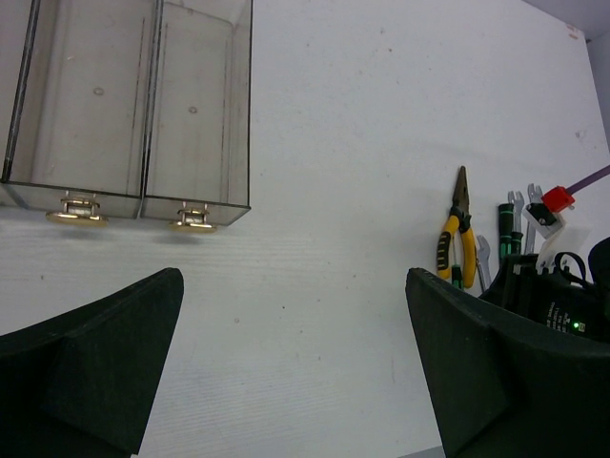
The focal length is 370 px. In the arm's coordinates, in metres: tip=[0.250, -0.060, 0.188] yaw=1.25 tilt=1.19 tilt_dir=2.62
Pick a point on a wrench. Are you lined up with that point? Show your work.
Wrench: pixel (483, 250)
Going straight down, the gripper lands at: (198, 304)
Offset right in the image ≈ 0.361 m
Offset up in the image ≈ 0.081 m
Image right, in the arm's axes = (cos(yaw), sin(yaw)) = (cos(1.25), sin(1.25)) = (0.315, 0.949)
Image up, in the arm's axes = (-sin(yaw), cos(yaw)) = (-0.949, 0.315)
Move = offset right × image right + offset up × image up = 0.361 × (0.315, 0.949) + 0.081 × (-0.949, 0.315) = (0.037, 0.368) m
Goal = tip + move = (0.250, -0.060) + (0.037, 0.368) = (0.287, 0.308) m
Distance to move = √(0.037² + 0.368²) = 0.370 m
Lined up (within 0.02 m)? 0.370 ≥ 0.02, so no
